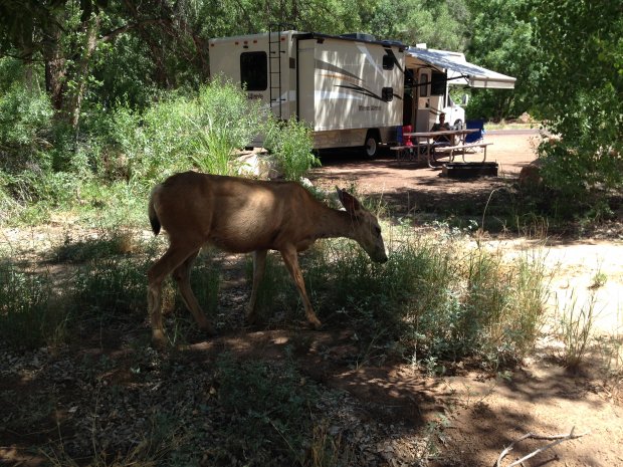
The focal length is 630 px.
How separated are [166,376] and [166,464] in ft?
3.64

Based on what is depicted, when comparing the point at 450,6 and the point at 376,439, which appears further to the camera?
the point at 450,6

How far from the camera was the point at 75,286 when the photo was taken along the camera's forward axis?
18.7 ft

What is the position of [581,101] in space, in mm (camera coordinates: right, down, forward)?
(3874, -1890, 9109)

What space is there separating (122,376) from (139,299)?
125 cm

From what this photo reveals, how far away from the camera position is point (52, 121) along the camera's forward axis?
11.2 m

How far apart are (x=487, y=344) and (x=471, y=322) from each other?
221mm

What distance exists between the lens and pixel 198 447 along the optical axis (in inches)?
143

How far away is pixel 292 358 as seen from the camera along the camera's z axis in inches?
186

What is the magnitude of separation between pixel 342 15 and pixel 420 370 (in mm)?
19671

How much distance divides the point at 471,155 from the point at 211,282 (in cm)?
1651

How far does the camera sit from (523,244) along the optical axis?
798cm

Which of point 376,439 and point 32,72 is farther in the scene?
point 32,72

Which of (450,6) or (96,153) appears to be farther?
(450,6)

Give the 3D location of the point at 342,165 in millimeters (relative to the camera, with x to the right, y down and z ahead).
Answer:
(874, -1949, 18094)

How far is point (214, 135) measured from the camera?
11172mm

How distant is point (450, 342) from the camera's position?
16.1 feet

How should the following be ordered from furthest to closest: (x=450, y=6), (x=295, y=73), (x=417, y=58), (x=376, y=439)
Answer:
(x=450, y=6), (x=417, y=58), (x=295, y=73), (x=376, y=439)

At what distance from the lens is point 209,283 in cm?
580

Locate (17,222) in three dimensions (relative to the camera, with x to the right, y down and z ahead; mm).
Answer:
(-4239, -159, 9148)

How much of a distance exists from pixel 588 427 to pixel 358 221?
2.69 meters

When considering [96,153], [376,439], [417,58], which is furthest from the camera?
[417,58]

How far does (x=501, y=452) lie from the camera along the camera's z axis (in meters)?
3.74
